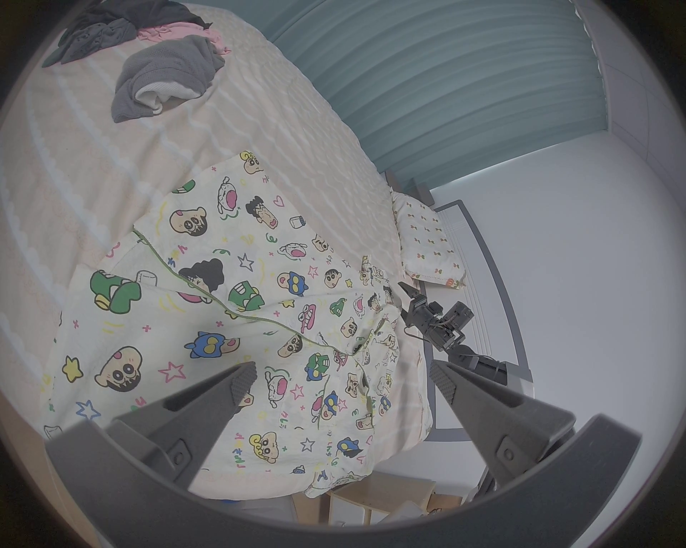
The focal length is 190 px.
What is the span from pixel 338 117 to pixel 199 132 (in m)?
0.94

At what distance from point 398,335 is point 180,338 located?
23.00 inches

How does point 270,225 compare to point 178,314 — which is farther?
point 270,225

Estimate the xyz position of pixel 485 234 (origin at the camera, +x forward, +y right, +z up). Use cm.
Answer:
(94.6, 88.1, 23.9)

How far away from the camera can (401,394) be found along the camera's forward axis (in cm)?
49.8

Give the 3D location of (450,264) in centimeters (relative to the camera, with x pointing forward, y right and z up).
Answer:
(86.9, 56.2, 4.8)

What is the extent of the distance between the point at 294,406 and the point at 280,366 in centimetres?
6.6

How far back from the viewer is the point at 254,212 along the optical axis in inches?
10.61

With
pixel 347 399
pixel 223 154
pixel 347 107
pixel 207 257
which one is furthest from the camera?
pixel 347 107

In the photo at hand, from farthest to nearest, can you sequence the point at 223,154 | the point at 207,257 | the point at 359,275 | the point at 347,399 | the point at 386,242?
the point at 386,242, the point at 359,275, the point at 347,399, the point at 223,154, the point at 207,257

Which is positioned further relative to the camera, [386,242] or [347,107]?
[347,107]

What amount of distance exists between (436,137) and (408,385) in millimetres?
1603

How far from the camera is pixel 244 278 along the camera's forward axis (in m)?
0.23

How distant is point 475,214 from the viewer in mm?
1058

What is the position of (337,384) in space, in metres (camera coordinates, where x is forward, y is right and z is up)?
(0.308, -0.007, -0.203)

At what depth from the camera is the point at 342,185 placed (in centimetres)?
57.4

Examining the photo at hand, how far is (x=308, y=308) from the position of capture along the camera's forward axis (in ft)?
0.97

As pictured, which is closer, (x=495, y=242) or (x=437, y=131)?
(x=495, y=242)

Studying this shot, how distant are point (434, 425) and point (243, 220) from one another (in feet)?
3.27

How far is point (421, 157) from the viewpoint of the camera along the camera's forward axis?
1272mm

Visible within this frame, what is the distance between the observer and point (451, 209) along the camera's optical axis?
3.921 feet

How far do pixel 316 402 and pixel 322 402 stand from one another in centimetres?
1.4

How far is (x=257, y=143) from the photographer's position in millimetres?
311
